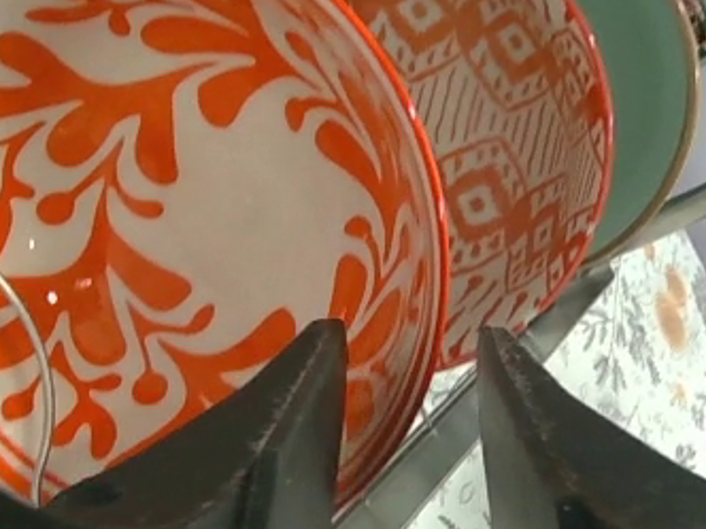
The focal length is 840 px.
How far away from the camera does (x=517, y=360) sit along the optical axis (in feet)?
0.40

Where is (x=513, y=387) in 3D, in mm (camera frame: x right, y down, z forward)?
(21, 16, 110)

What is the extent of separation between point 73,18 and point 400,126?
0.222 ft

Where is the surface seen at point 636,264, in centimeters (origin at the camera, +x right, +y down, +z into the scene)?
(18.6, 0.0, 53.3)

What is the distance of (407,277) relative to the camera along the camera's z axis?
5.89 inches

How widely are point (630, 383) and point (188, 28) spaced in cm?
37.7

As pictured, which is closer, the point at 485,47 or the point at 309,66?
the point at 309,66

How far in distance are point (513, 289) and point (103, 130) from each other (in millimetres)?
104

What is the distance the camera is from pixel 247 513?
83 mm

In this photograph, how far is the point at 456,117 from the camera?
0.24m

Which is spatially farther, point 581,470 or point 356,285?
point 356,285

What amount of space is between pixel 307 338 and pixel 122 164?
0.07 m

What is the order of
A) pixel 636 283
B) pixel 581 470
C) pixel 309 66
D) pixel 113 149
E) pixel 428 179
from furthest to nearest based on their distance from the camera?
pixel 636 283 > pixel 113 149 > pixel 309 66 > pixel 428 179 > pixel 581 470

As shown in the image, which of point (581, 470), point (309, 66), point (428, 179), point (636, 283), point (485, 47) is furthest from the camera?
point (636, 283)

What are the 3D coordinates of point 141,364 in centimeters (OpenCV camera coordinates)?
(-4.4, 2.1, 18.0)

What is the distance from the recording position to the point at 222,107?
17.0cm

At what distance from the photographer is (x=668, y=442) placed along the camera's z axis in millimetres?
475

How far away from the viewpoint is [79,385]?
0.581ft

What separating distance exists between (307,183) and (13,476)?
0.08 metres

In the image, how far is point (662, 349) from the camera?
1.686 feet

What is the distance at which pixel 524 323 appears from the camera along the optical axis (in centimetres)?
20.4

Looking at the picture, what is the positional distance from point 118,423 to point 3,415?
0.02 metres
